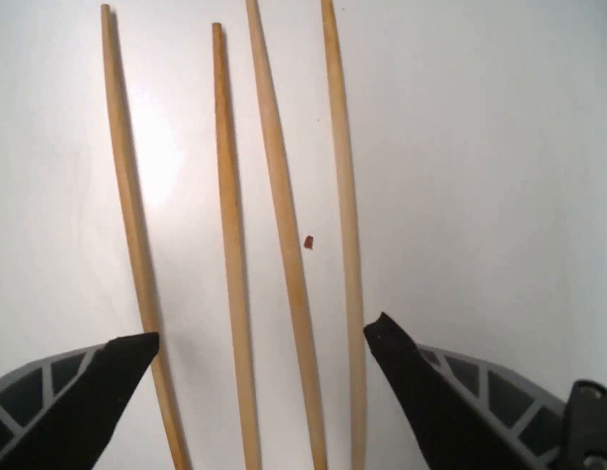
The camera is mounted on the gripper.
Q: Quick one: the spot at (266, 386) or the spot at (169, 53), which is farther out from the camera?
A: the spot at (266, 386)
Q: So how much further back is the spot at (434, 310) than the spot at (44, 407), then? A rough figure will do.
A: 85 millimeters
Q: For the log: distance between the spot at (275, 351) and the spot at (536, 74)? A rough figure will do.
A: 154 millimeters
Q: Under 80 millimeters from the camera, the spot at (5, 118)? Write 1 for yes and 0 for no.
A: 0
Q: Quick one: depth of the spot at (275, 351)? A rough figure will do.
A: 138 millimeters
